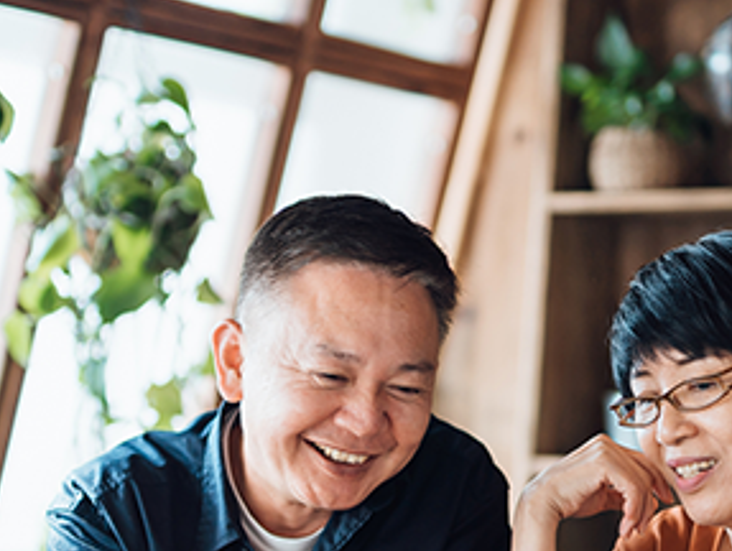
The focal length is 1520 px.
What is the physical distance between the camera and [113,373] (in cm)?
336

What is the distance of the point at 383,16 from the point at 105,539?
8.13 ft

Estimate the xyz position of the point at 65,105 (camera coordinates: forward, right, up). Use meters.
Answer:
(3.32, -0.65, 0.36)

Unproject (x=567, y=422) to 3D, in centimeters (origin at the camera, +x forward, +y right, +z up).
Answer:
(376, 50, -36)

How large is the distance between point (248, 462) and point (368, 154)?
2368mm

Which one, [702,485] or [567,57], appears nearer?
[702,485]

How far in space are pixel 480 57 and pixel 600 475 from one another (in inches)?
102

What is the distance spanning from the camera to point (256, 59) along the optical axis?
3.70m

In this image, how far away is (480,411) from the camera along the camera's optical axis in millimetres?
4073

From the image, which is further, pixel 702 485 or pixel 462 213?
pixel 462 213

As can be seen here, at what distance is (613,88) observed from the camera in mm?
3664

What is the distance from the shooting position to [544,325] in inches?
144

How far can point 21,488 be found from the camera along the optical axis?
3.48m

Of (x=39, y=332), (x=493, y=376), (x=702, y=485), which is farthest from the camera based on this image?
(x=493, y=376)

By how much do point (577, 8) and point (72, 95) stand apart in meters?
1.27

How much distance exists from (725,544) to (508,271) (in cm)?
237

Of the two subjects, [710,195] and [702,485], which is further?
[710,195]

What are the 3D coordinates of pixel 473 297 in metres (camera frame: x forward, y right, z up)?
(4.14, 0.29, -0.06)

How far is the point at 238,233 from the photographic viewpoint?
149 inches

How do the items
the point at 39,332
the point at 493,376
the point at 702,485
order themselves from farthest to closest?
the point at 493,376 > the point at 39,332 > the point at 702,485

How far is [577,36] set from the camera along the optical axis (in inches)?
150

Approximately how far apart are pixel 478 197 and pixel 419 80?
1.19ft

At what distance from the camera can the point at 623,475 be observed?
172 centimetres
